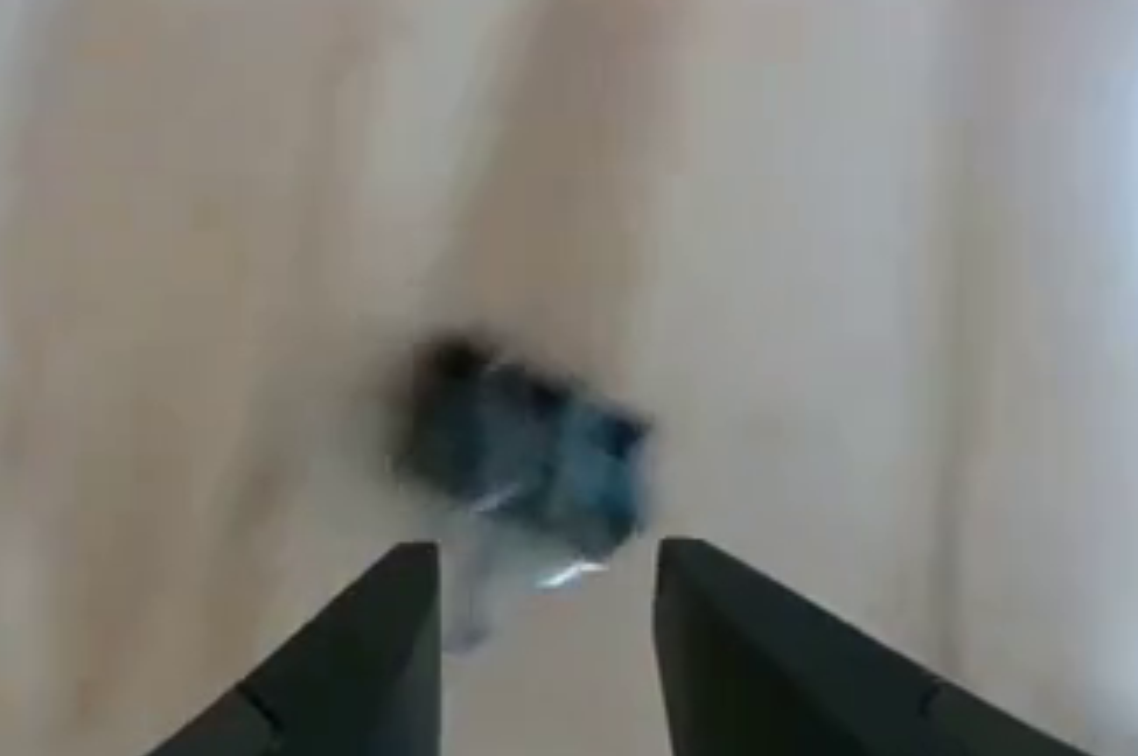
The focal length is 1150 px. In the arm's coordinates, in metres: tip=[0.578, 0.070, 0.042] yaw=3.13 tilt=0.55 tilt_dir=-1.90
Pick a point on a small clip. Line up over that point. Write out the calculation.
Small clip: pixel (523, 449)
Spot straight below the gripper: (471, 602)
Offset right in the picture ~ 0.005 m
Offset up in the picture ~ 0.020 m
Picture right, in the arm's axes = (cos(yaw), sin(yaw)) = (cos(3.13), sin(3.13)) = (-1.000, 0.012)
Picture up, in the arm's axes = (-sin(yaw), cos(yaw)) = (-0.012, -1.000)
Move = offset right * picture right + offset up * picture up = 0.005 * (-1.000, 0.012) + 0.020 * (-0.012, -1.000) = (-0.005, -0.020) m
Goal = tip + move = (0.578, 0.070) + (-0.005, -0.020) = (0.573, 0.050) m
Distance to move = sqrt((-0.005)**2 + (-0.020)**2) = 0.021 m
Already lined up (within 0.02 m)? 0.021 >= 0.02, so no
